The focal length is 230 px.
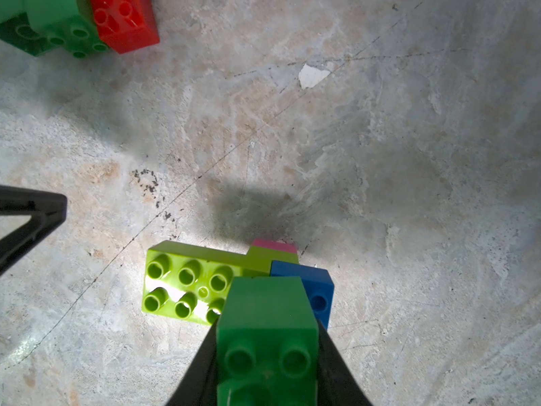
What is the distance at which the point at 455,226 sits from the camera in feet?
0.548

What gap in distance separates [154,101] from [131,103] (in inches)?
0.69

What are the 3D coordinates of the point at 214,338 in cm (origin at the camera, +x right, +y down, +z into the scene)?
(-2.0, 4.5, 8.0)

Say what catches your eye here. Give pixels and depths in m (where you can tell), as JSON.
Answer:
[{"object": "dark green brick", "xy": [265, 317]}, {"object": "pink brick", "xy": [274, 246], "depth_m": 0.155}, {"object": "lime brick", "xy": [184, 281], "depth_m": 0.115}, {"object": "blue brick", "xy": [318, 291], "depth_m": 0.115}]

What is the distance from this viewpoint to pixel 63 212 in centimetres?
11.1

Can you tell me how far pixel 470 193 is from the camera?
0.541ft

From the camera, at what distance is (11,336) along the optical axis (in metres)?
0.177

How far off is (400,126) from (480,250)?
101mm

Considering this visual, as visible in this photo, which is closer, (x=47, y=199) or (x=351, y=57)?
(x=47, y=199)

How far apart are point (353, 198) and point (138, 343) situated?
7.66 inches

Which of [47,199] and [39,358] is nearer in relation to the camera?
[47,199]

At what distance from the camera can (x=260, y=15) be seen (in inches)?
6.03

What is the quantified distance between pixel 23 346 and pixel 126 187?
0.498 feet

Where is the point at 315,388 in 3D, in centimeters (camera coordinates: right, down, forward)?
(1.4, 5.6, 7.5)

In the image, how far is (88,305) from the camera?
0.174 metres

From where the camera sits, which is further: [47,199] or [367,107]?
[367,107]

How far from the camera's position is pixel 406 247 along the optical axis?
168 mm

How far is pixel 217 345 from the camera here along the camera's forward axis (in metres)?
0.070
